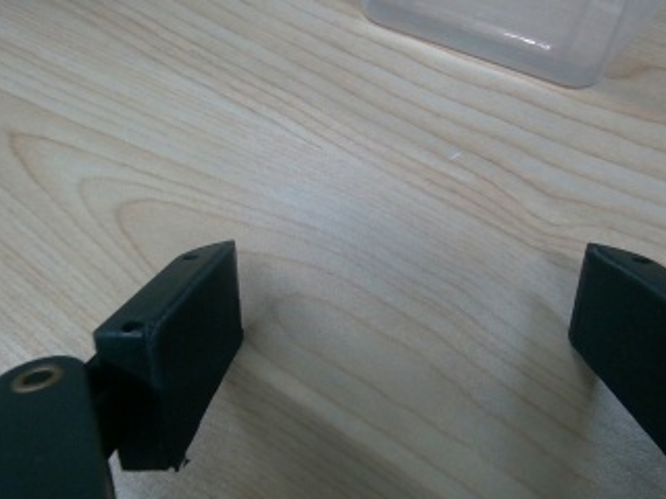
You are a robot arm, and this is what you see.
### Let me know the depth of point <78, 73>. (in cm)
15.6 cm

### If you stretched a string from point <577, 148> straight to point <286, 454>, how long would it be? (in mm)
114 mm

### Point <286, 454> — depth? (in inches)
3.9 in

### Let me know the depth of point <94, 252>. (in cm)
12.5 cm

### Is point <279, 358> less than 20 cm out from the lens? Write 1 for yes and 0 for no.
1

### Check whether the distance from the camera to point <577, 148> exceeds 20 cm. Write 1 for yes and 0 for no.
0

